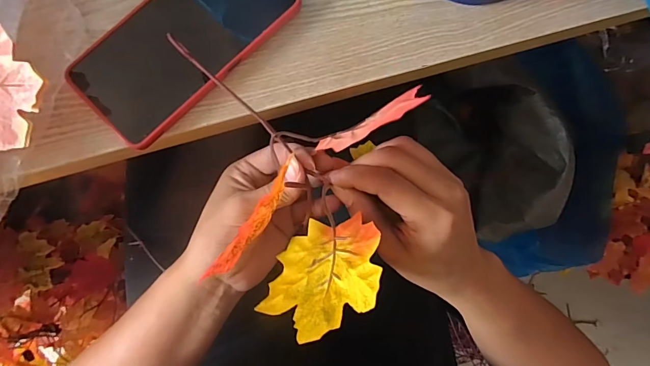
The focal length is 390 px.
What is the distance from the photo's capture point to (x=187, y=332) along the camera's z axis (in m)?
0.29

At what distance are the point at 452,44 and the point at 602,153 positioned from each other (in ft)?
2.25

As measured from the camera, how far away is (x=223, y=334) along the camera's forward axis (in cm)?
45.4

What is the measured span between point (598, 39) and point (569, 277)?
60.5cm

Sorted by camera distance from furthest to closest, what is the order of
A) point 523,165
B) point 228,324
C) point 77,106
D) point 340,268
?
1. point 523,165
2. point 228,324
3. point 77,106
4. point 340,268

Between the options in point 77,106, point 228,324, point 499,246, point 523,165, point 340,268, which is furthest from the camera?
point 499,246

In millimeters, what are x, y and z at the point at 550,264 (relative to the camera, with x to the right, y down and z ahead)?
(433, 157, 743)

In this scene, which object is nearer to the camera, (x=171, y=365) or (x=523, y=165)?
(x=171, y=365)

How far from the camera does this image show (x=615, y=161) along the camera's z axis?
2.560 feet

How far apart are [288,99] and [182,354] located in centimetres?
21.5

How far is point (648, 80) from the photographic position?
34.47 inches

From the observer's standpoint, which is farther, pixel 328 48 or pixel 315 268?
pixel 328 48

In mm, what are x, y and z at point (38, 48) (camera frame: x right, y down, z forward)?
(-204, -96, 275)

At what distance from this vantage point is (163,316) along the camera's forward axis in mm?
284

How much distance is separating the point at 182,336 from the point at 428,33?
302 millimetres

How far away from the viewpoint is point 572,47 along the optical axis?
2.856 ft

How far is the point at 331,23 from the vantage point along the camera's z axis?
302mm

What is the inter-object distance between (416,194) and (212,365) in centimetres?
34.2

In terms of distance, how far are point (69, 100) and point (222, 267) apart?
0.595 feet

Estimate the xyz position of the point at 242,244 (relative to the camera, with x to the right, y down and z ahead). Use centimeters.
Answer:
(-4.8, 3.5, 22.2)

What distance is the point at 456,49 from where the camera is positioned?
12.10 inches

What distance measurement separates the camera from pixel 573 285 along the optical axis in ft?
3.43
